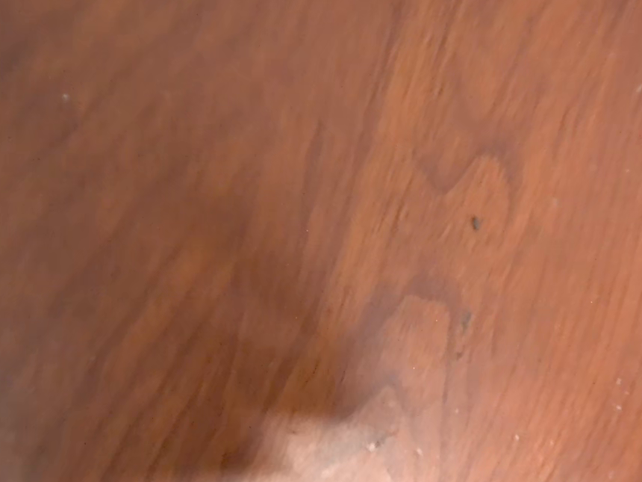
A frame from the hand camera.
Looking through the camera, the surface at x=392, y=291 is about 10.9 centimeters away.
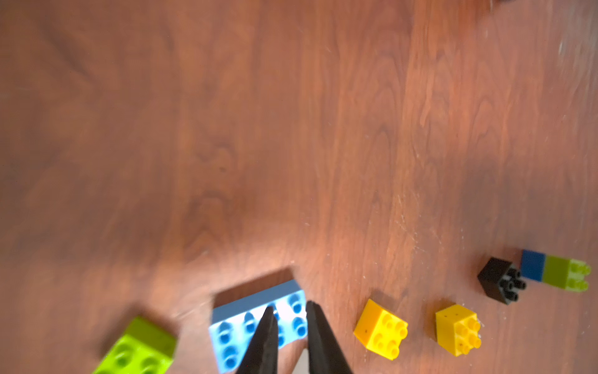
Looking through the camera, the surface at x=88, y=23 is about 12.2 centimeters away.
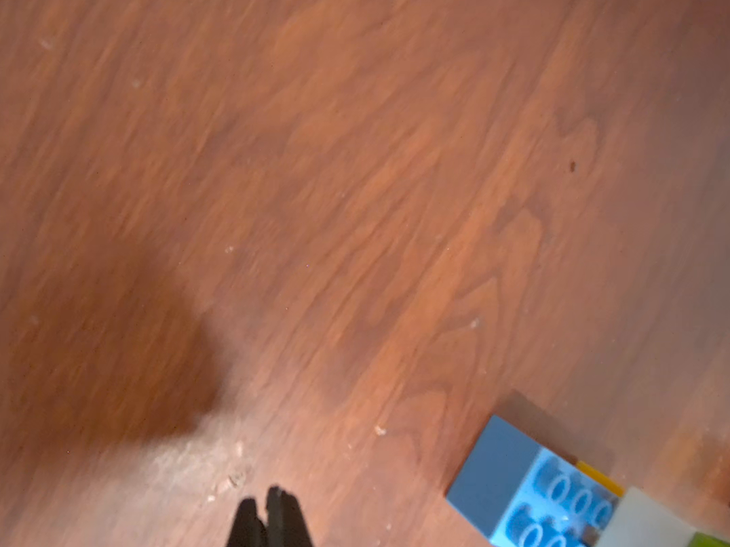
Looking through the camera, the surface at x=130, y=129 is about 7.6 centimeters away.
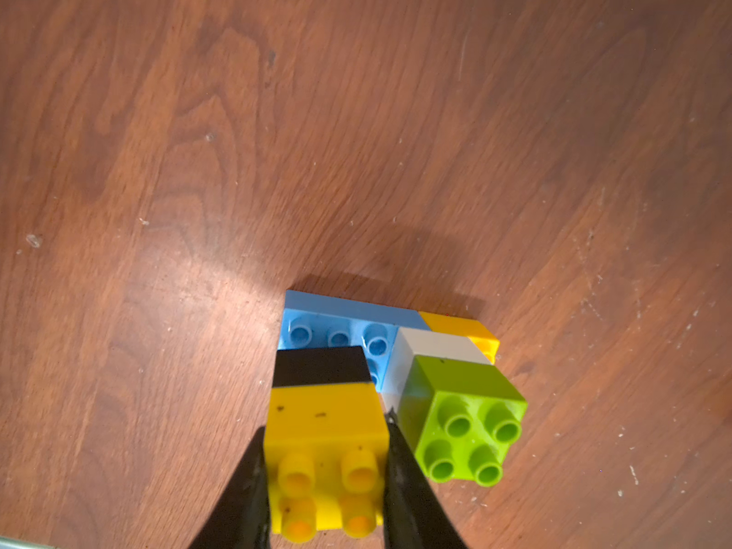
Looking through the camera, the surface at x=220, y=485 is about 16.2 centimeters away.
